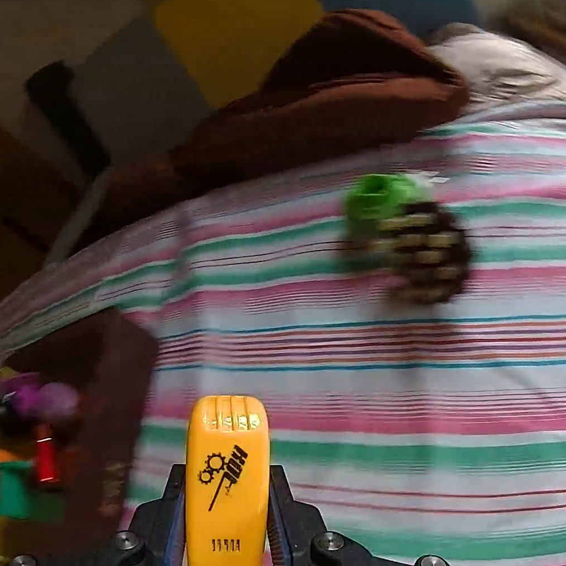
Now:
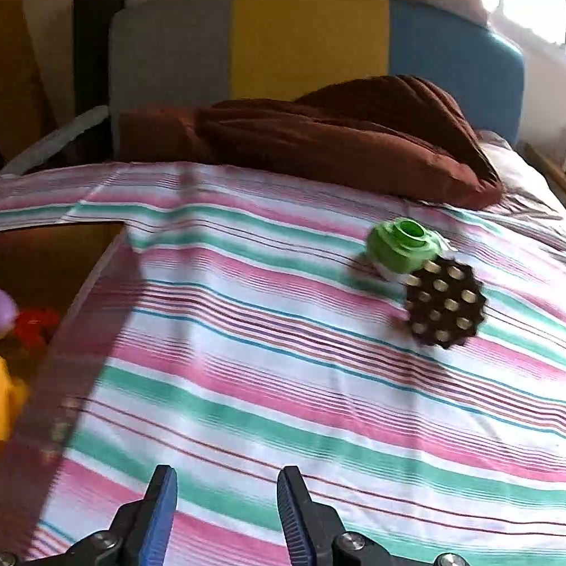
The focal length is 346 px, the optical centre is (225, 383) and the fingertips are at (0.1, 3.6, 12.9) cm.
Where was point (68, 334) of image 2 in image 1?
[108, 409]
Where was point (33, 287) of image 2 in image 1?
[86, 372]
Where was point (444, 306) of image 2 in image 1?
[421, 262]
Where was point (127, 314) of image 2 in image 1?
[151, 376]
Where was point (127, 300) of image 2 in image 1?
[151, 362]
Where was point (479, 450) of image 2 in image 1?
[511, 411]
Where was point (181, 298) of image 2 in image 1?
[190, 347]
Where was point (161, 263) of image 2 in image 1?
[172, 317]
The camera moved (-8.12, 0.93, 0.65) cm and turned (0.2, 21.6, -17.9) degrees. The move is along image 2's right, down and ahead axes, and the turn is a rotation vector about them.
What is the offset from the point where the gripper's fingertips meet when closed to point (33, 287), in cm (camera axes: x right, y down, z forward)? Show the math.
Same point in image 1: (86, 372)
Lens distortion: too large to triangulate
Depth ≈ 25.7 cm
Right of the camera ≈ -16.6 cm
Down from the camera ≈ -8.4 cm
Offset = (right, down, depth) - fingertips = (-16.6, -8.4, 25.7) - (0.1, 3.6, 12.9) = (-16.7, -12.0, 12.8) cm
Between the fingers? no
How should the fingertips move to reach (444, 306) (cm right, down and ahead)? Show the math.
Same point in image 1: (421, 262)
Lens distortion: large, but it mostly cancels out here
Without the rotation = (421, 262) rotated by (-0.2, -21.6, 17.9) degrees = (297, 318)
Parallax in x = 297 - 444 = -147 px
Pixels from centre = 297 - 225 = 72 px
Depth = (focal length × move right - pixels from centre × move ahead) / parallax = (346 × (-8.12) - 72 × 0.65) / (-147) = (-2809.52 - 46.8) / (-147) = -2856.32 / (-147) = 19.4 cm
Right of the camera ≈ 14.7 cm
Down from the camera ≈ -5.2 cm
Offset = (right, down, depth) - fingertips = (14.7, -5.2, 19.4) - (0.1, 3.6, 12.9) = (14.6, -8.8, 6.5) cm
Between the fingers? no
